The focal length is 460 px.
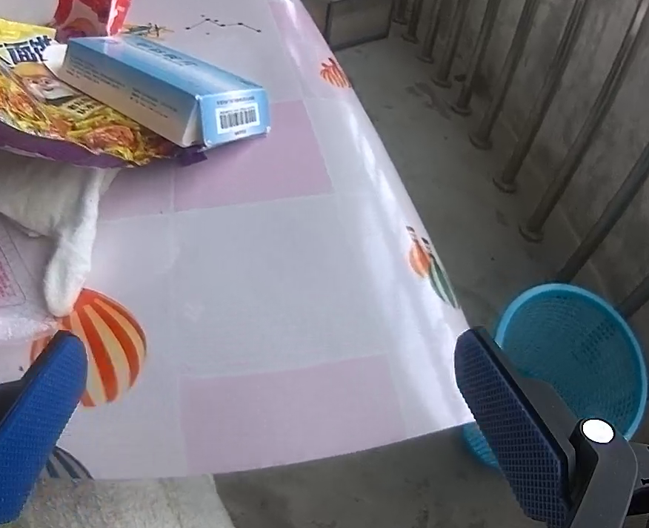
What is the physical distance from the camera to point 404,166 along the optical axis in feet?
3.359

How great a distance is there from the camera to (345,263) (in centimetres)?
26.9

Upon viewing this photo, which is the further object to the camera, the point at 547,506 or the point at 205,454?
the point at 205,454

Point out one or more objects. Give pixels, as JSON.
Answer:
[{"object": "railing", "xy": [632, 21]}, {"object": "blue-white box", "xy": [165, 88]}]

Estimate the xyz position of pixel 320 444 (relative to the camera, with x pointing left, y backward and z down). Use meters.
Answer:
(0.000, -0.207, 0.087)

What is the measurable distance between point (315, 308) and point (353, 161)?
12.3 centimetres

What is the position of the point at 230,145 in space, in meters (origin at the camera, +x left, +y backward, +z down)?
(0.068, -0.316, -0.085)

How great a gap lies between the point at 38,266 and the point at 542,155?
42.05 inches

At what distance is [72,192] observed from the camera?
0.250m

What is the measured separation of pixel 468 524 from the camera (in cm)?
60.1

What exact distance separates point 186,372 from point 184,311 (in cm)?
3.6

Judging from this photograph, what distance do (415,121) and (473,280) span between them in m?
0.489

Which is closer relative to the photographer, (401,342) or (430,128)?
(401,342)

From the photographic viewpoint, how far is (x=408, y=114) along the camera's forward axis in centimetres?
114.4

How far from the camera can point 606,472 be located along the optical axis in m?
0.062

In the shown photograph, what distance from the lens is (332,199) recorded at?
296 mm

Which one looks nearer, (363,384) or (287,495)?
(363,384)

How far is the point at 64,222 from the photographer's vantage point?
25.1 cm
